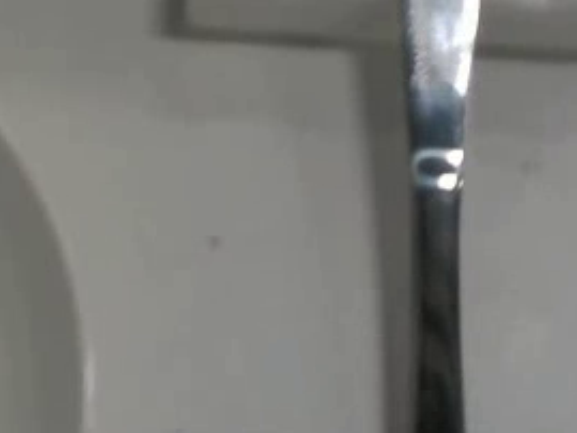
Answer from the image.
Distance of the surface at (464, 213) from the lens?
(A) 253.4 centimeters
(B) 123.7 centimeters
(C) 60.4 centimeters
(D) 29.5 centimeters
(D)
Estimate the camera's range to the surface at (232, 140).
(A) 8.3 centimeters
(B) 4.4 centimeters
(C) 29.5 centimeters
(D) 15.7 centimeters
(C)
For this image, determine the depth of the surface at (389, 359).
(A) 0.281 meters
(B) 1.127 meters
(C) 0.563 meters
(A)
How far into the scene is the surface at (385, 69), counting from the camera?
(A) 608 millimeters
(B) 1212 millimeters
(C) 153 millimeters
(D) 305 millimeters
(D)
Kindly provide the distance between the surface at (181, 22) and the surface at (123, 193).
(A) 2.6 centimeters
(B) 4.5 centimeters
(B)
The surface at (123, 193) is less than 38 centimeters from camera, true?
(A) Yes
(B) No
(A)
